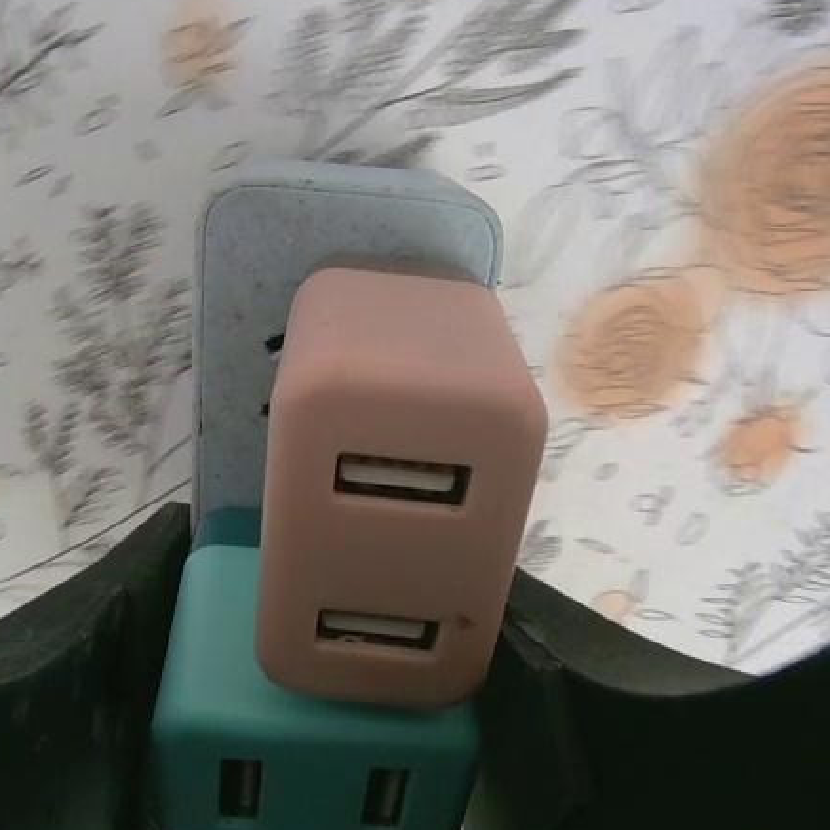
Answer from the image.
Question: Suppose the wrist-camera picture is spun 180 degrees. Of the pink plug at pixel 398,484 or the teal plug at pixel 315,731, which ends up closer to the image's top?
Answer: The teal plug

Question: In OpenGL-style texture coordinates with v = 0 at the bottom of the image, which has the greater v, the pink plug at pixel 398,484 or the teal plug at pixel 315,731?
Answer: The pink plug

